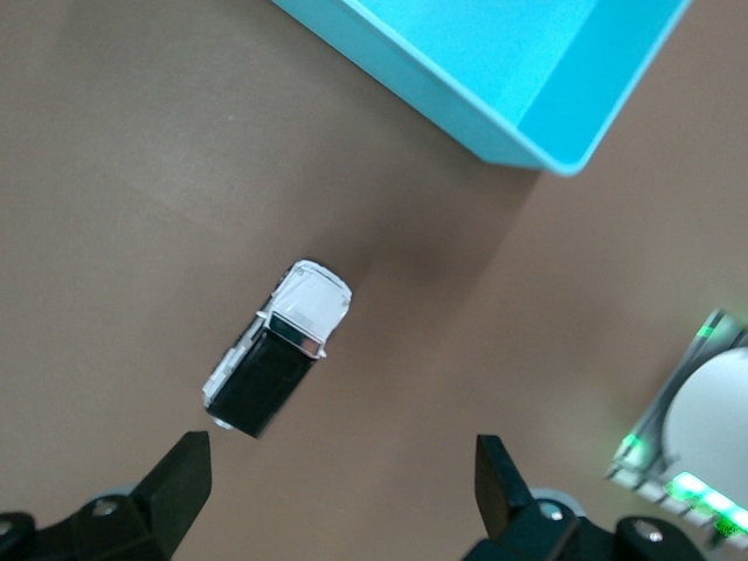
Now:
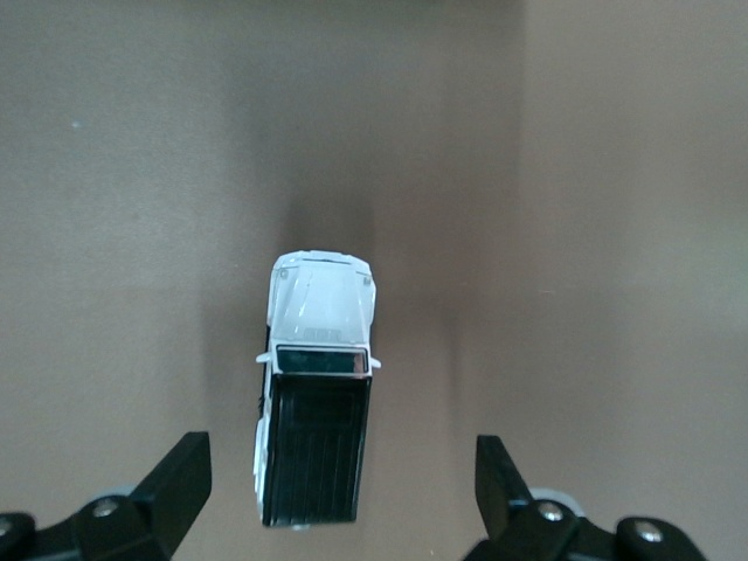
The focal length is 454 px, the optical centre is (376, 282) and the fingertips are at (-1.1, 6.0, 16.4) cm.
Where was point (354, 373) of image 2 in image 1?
[308, 352]
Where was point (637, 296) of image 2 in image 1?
[502, 407]
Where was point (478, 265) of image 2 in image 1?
[416, 330]
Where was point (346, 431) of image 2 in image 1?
[285, 382]
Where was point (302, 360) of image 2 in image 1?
[282, 327]
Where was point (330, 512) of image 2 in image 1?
[247, 425]
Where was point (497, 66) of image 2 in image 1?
[494, 220]
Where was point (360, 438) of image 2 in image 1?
[291, 392]
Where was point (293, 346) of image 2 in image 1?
[282, 317]
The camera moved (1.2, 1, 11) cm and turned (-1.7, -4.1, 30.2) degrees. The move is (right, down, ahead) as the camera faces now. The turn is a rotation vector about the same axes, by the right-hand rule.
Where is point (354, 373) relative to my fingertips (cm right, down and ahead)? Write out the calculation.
Same point in image 1: (308, 352)
Lens distortion: small
Corrected for the turn = (308, 352) rotated by (1.7, 4.1, -30.2) degrees = (380, 355)
Parallax in x = 380 - 354 = 26 px
Pixels from centre = 380 - 376 = 4 px
Depth = (focal length × move right - pixels from centre × move ahead) / parallax = (454 × 1.2 - 4 × 11) / 26 = (544.8 - 44) / 26 = 500.8 / 26 = 19.3 cm
Right of the camera = (x - centre x) × depth / focal length = (354 - 376) × 19.3 / 454 = -0.9 cm
Down from the camera = (y - centre y) × depth / focal length = (373 - 282) × 19.3 / 454 = 3.9 cm
From the fingertips = (right, down, depth) - fingertips = (-0.9, 3.9, 19.3) - (-1.1, 6.0, 16.4) = (0.2, -2.1, 2.9) cm
Would the fingertips close on that exact spot? no
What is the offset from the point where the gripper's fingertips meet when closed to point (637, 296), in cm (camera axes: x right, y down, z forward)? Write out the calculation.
Same point in image 1: (502, 407)
Lens distortion: small
Corrected for the turn = (502, 407) rotated by (1.7, 4.1, -30.2) degrees = (579, 306)
Parallax in x = 579 - 637 = -58 px
Pixels from centre = 579 - 376 = 203 px
Depth = (focal length × move right - pixels from centre × move ahead) / parallax = (454 × 1.2 - 203 × 11) / (-58) = (544.8 - 2233) / (-58) = -1688.2 / (-58) = 29.1 cm
Right of the camera = (x - centre x) × depth / focal length = (637 - 376) × 29.1 / 454 = 16.7 cm
Down from the camera = (y - centre y) × depth / focal length = (296 - 282) × 29.1 / 454 = 0.9 cm
From the fingertips = (right, down, depth) - fingertips = (16.7, 0.9, 29.1) - (-1.1, 6.0, 16.4) = (17.8, -5.1, 12.7) cm
Would the fingertips close on that exact spot? no
